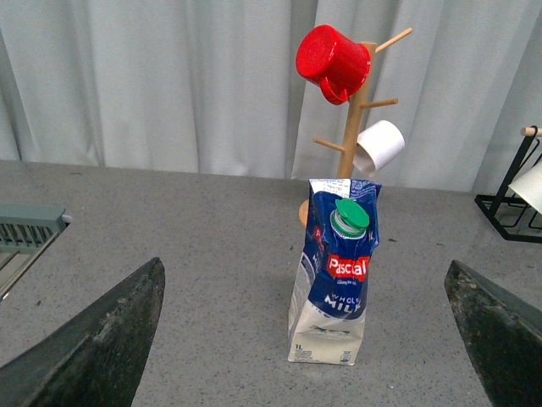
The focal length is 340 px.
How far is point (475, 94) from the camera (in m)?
0.60
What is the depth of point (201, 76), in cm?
62.6
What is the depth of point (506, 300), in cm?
8.0
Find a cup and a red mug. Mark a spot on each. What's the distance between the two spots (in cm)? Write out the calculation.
Cup: at (381, 142), depth ≈ 51.9 cm
Red mug: at (334, 63), depth ≈ 39.5 cm
Difference in the image plane ≈ 11.8 cm
Depth difference = 51.9 − 39.5 = 12.4 cm
Straight-line distance = √(difference in the image plane² + depth difference²) = √(11.8² + 12.4²) = 17.1 cm
